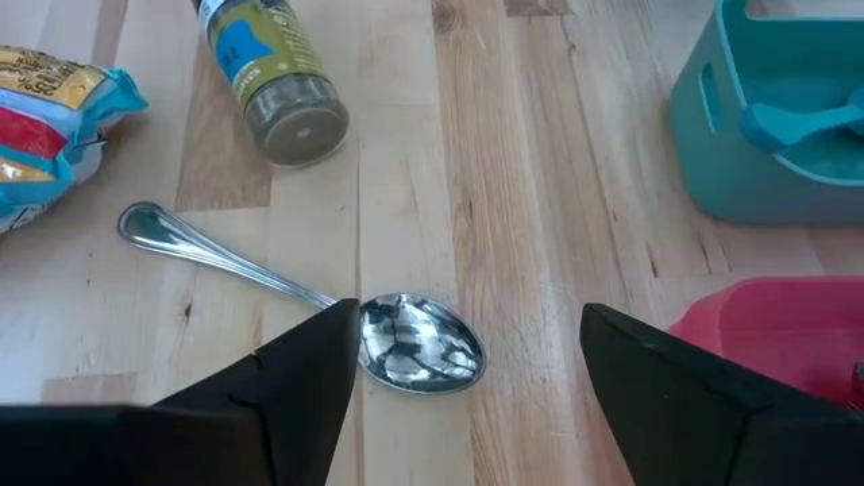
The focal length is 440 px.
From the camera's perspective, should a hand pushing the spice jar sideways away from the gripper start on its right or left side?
Right

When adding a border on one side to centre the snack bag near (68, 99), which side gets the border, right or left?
Left

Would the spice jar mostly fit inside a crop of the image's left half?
Yes

